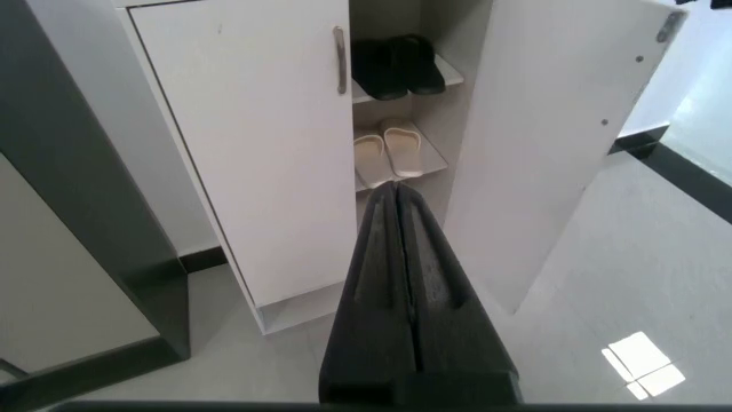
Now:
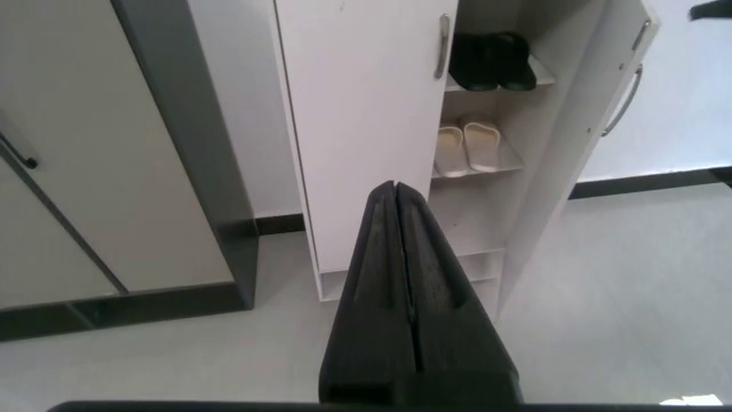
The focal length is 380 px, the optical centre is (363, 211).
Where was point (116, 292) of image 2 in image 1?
[12, 378]
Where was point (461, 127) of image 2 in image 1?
[381, 134]
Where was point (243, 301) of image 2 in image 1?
[176, 353]
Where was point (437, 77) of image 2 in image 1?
[341, 92]
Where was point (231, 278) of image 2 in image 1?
[156, 332]
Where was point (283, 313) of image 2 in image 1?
[223, 355]
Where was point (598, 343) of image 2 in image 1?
[542, 325]
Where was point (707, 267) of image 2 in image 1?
[624, 232]
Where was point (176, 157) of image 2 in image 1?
[53, 216]
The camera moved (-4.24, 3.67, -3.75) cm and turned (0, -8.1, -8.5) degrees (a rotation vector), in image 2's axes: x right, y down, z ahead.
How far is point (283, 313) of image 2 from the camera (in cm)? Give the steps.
In image 1: (223, 355)
Lens distortion: small
Corrected for the turn = (223, 355) rotated by (0, 8.1, 8.5) degrees = (263, 331)
Disparity in x = 263 - 283 = -20 px
Pixels from centre = 263 - 363 = -100 px
Depth = (focal length * move right - pixels from centre * move ahead) / disparity = (380 * (-4.24) - (-100) * (-3.75)) / (-20) = (-1611.2 - 375) / (-20) = -1986.2 / (-20) = 99.3 cm
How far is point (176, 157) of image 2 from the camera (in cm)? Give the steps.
In image 1: (53, 216)
Lens distortion: small
Corrected for the turn = (53, 216) rotated by (0, 8.1, 8.5) degrees = (136, 178)
Disparity in x = 136 - 176 = -40 px
Pixels from centre = 136 - 363 = -227 px
Depth = (focal length * move right - pixels from centre * move ahead) / disparity = (380 * (-4.24) - (-227) * (-3.75)) / (-40) = (-1611.2 - 851.25) / (-40) = -2462.45 / (-40) = 61.6 cm
